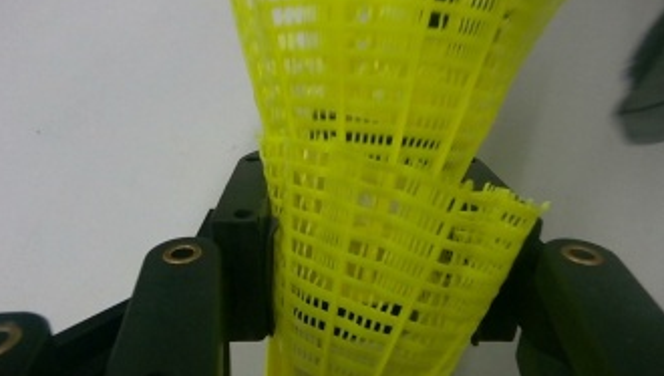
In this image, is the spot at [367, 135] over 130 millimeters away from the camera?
no
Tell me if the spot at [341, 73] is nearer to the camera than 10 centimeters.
yes
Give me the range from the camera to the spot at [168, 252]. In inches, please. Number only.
3.0
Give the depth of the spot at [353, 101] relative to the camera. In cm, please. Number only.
7.1
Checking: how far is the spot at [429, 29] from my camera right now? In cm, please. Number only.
6.5
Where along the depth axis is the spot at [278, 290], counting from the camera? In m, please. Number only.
0.084
